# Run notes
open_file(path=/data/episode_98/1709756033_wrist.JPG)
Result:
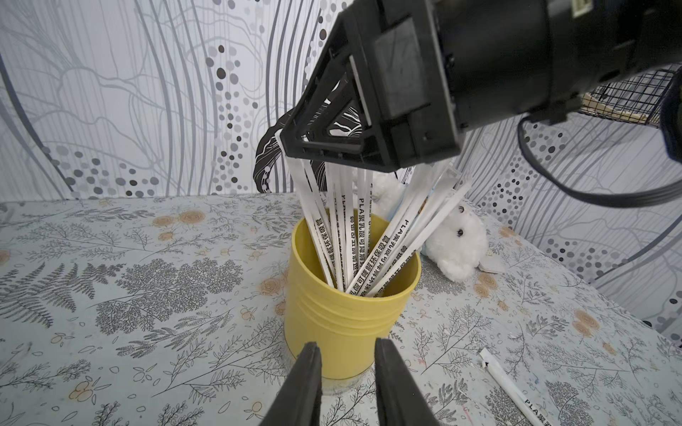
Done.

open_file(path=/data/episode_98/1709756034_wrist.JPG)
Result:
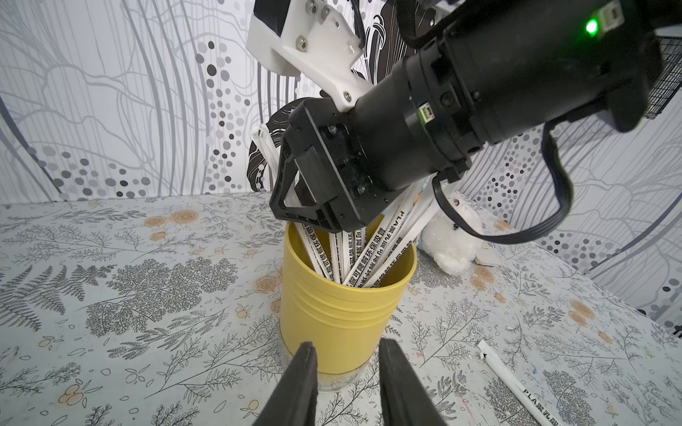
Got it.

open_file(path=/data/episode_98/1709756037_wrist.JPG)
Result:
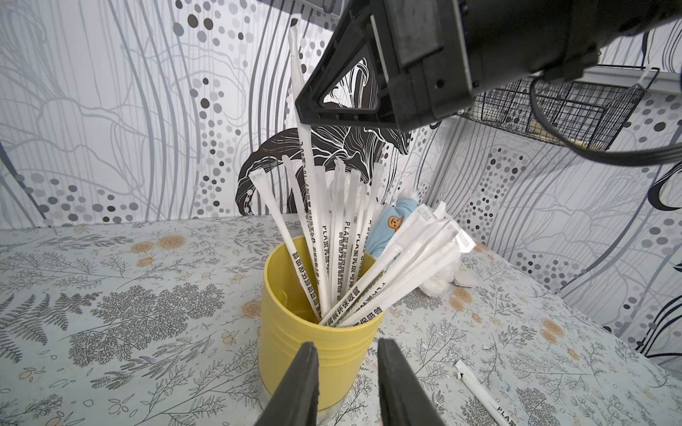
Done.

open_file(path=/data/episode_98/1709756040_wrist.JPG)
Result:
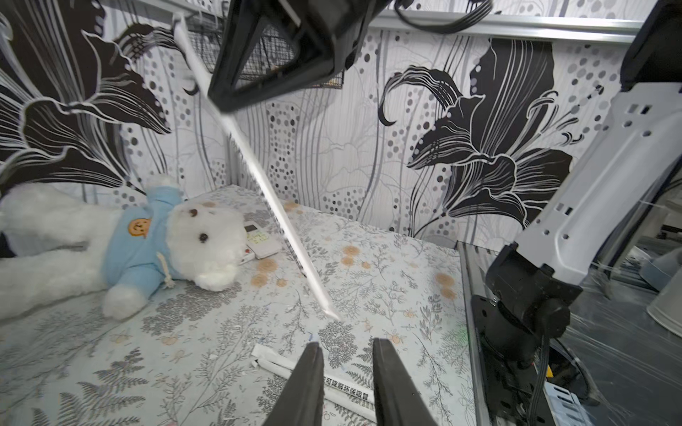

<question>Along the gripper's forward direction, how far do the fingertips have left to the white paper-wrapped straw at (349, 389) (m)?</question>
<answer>Approximately 0.106 m.</answer>
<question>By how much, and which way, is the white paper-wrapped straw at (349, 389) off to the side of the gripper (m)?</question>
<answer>0.005 m to the right.</answer>
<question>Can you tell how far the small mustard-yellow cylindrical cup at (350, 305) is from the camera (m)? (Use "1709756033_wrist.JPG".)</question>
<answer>Approximately 0.168 m.</answer>
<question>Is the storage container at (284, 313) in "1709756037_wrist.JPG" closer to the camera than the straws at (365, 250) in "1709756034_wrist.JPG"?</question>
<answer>Yes.</answer>
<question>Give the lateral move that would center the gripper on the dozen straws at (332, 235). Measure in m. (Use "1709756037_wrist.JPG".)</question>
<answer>0.014 m to the left.</answer>
